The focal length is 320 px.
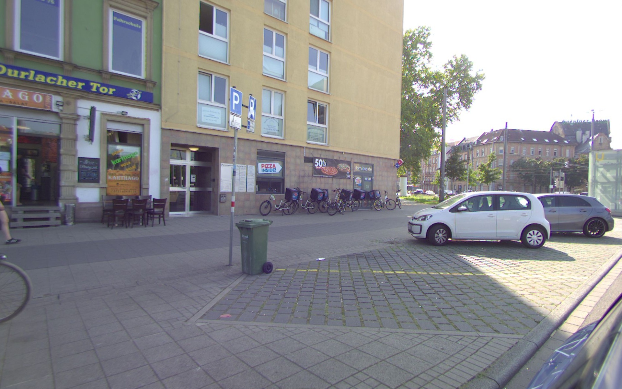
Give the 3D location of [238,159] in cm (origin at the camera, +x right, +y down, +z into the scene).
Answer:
(-298, -134, 1406)

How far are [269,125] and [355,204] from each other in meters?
6.71

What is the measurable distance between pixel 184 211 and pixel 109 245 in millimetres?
6588

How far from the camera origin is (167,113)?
12011 millimetres

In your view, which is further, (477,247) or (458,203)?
(458,203)

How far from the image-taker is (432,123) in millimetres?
35850

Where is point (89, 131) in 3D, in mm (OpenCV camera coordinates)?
(-6454, -1701, 9541)

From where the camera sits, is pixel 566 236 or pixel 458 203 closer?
pixel 458 203

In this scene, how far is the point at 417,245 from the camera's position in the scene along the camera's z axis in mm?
8539

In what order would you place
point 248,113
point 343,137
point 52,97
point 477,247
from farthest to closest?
point 343,137, point 52,97, point 477,247, point 248,113

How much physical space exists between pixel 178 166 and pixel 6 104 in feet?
25.8

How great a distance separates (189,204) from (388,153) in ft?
41.5

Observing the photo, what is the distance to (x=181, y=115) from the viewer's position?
40.5 ft

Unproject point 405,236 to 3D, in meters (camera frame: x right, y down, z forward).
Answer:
(3.12, 1.39, 10.20)

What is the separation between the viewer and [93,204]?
34.9 feet

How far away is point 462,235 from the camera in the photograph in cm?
869

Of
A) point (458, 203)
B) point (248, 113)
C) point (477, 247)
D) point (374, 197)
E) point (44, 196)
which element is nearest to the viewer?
point (248, 113)

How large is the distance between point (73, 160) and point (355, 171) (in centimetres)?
1373

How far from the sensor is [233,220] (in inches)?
470

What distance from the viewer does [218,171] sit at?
43.7 feet

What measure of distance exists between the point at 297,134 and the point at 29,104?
10.1 m

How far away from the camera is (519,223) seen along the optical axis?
8506 mm
